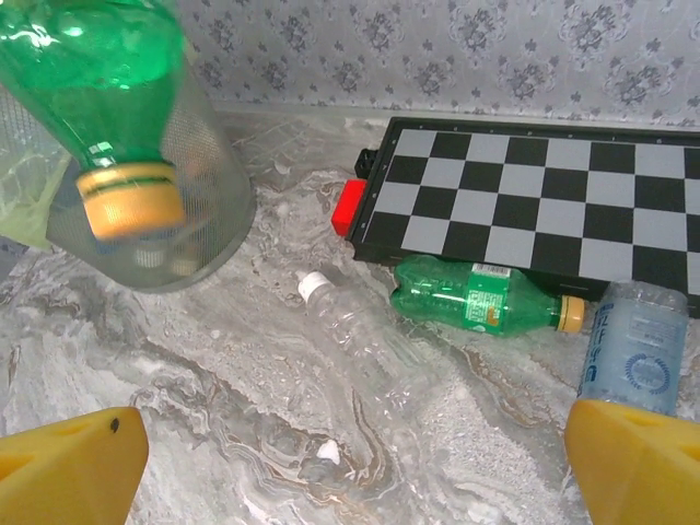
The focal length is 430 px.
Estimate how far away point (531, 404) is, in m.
0.36
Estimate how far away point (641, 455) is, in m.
0.07
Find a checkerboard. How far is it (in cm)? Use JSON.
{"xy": [584, 208], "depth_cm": 39.4}
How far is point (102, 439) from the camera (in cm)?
8.0
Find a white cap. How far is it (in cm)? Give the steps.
Location: (314, 279)
Opposite edges: (300, 292), (322, 274)
Span in the image = √((322 - 300)² + (292 - 274)²) = 28 px
True span ≈ 2.7 cm
Distance = focal length · true span / span in the image = 430 · 2.7 / 28 = 41.5 cm
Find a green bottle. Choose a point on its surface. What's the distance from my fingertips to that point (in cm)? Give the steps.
Where the fingertips would meet: pixel (356, 424), depth ≈ 9.3 cm
Green bottle: pixel (479, 298), depth ≈ 35.4 cm
Forward = object depth - fingertip depth = 35.4 - 9.3 = 26.1 cm
Right of the fingertips ≈ 10.5 cm
Down from the fingertips ≈ -0.6 cm
Total distance = √(forward² + right² + down²) = √(26.1² + 10.5² + (-0.6)²) = 28.1 cm
